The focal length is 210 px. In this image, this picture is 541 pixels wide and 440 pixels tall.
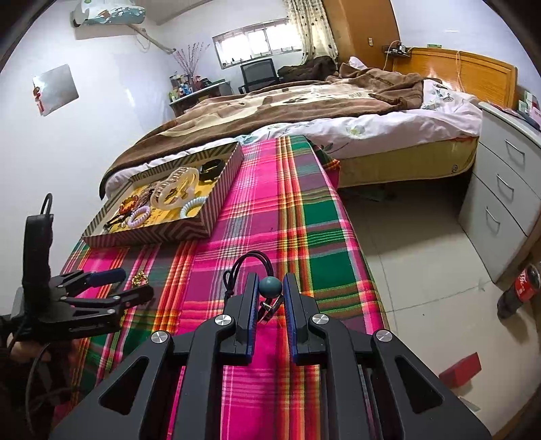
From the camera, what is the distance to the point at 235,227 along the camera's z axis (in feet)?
0.815

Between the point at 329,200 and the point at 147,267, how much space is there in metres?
0.246

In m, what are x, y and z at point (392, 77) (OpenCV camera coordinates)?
(0.822, -0.997, 0.925)

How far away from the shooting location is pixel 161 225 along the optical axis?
0.236m

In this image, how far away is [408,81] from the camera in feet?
2.443

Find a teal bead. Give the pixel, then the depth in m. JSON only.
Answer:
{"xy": [271, 287], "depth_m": 0.112}

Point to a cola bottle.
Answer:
(519, 288)

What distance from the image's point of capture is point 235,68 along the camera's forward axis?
217.6cm

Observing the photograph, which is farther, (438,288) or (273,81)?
(273,81)

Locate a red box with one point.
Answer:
(460,369)

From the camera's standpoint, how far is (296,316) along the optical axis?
0.082 meters

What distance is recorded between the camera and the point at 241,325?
7.7 centimetres

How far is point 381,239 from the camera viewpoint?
0.759m

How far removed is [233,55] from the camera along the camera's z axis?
6.819 ft

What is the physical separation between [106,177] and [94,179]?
2.254 feet

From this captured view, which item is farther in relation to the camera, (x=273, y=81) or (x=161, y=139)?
(x=273, y=81)

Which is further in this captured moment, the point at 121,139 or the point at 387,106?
the point at 121,139

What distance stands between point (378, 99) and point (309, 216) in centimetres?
98.5

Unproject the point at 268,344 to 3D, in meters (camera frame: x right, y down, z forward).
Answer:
(0.000, 0.088, 0.140)

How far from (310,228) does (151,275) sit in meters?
0.197
